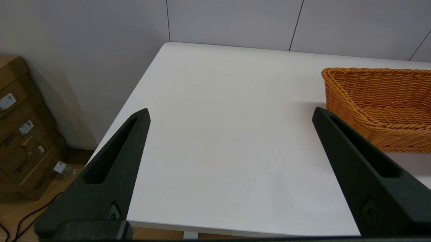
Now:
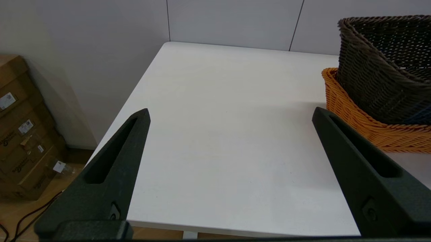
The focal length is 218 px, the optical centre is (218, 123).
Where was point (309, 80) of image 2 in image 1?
[309, 80]
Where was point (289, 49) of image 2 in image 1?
[289, 49]
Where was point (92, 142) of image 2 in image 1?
[92, 142]
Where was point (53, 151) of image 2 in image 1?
[53, 152]
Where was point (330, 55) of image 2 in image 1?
[332, 55]
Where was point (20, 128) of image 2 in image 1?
[21, 129]
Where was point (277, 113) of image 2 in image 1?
[277, 113]
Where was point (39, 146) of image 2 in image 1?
[39, 146]
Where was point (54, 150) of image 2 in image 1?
[54, 150]
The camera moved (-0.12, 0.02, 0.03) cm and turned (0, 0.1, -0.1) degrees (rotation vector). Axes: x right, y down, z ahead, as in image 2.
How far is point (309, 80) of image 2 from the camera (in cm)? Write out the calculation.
Same point in image 1: (309, 80)
Lens distortion: small
With the camera's turn undone = (309, 80) rotated by (0, -0.1, 0.1) degrees = (309, 80)
Shift in x = 309 − 309 = 0 px, too small to triangulate
Depth ≈ 58.6 cm
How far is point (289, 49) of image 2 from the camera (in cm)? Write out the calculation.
Same point in image 1: (289, 49)
Lens distortion: small
With the camera's turn undone = (289, 49) rotated by (0, -0.1, 0.1) degrees = (289, 49)
Shift in x = 289 − 289 = 0 px, too small to triangulate
Depth ≈ 71.3 cm
